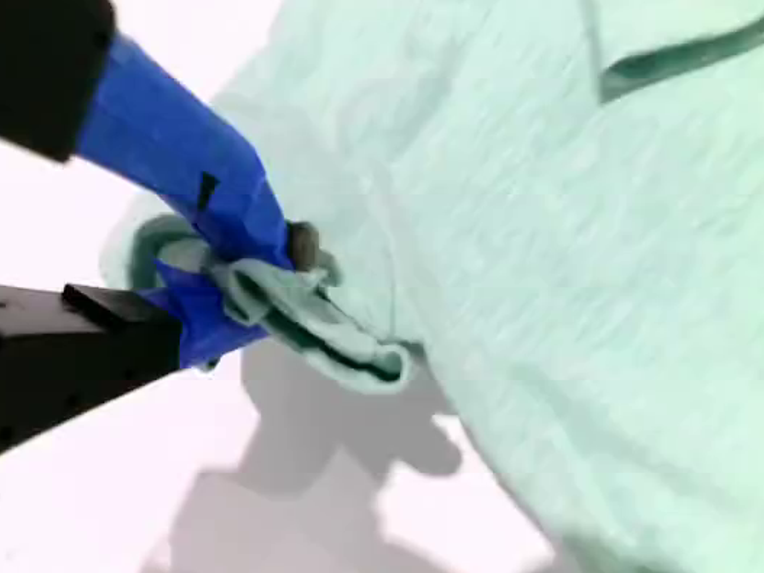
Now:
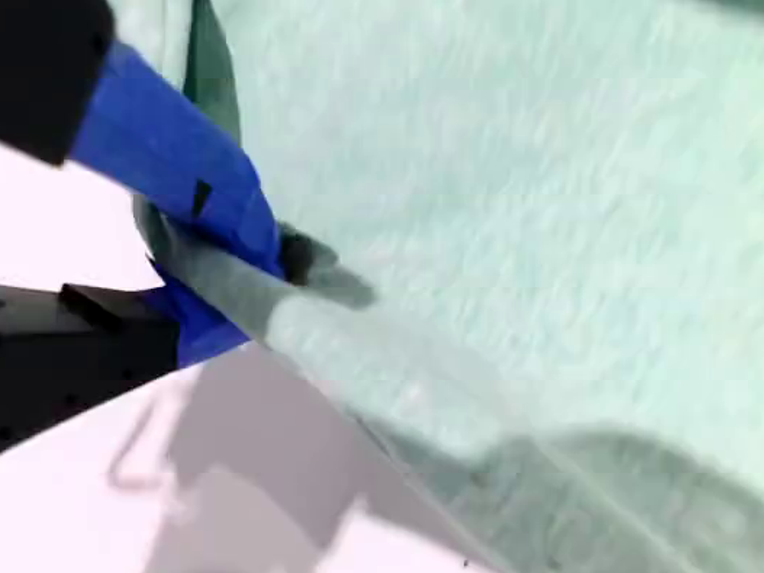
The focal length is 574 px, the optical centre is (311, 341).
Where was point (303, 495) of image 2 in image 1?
out of view
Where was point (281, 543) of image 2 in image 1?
out of view
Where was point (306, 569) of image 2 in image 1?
out of view
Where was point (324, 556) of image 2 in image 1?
out of view
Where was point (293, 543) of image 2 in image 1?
out of view
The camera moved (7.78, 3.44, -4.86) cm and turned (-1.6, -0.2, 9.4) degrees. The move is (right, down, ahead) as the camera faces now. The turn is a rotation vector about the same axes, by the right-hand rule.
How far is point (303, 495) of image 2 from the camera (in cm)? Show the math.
Same point in image 1: out of view, so can't triangulate
Estimated depth ≈ 12.3 cm
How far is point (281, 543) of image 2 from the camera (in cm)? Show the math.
Same point in image 1: out of view, so can't triangulate
Estimated depth ≈ 12.6 cm
